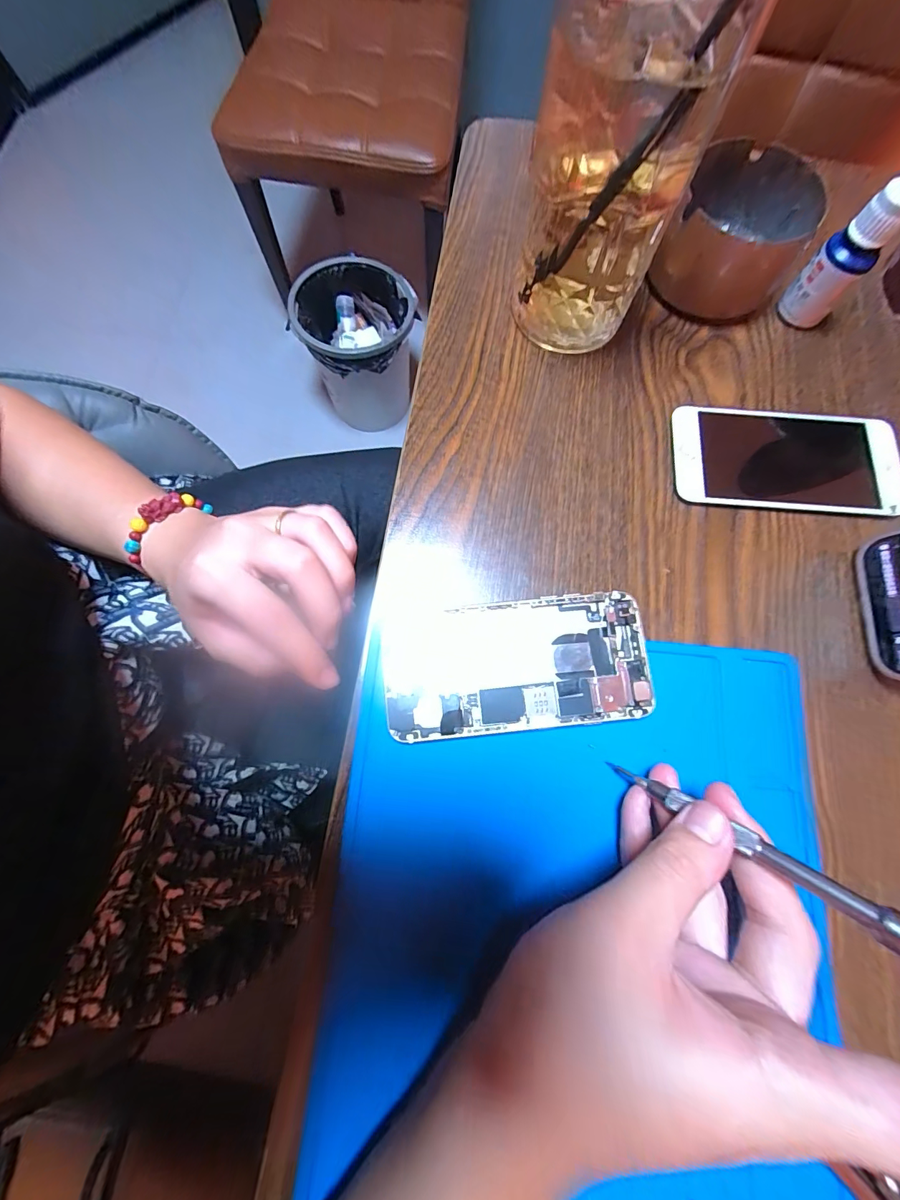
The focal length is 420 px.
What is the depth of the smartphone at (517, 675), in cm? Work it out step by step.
Edge pixels: (384, 680), (646, 653)
True span parallel to the image plane ~ 13.8 cm
Span in the image = sqrt((646 - 384)**2 + (680 - 653)**2) = 263 px
Depth = focal length * true span / span in the image = 420 * 13.8 / 263 = 22.0 cm
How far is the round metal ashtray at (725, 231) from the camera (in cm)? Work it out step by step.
Edge pixels: (782, 147), (695, 321)
True span parallel to the image plane ~ 12.4 cm
Span in the image = sqrt((782 - 695)**2 + (321 - 147)**2) = 195 px
Depth = focal length * true span / span in the image = 420 * 12.4 / 195 = 26.7 cm
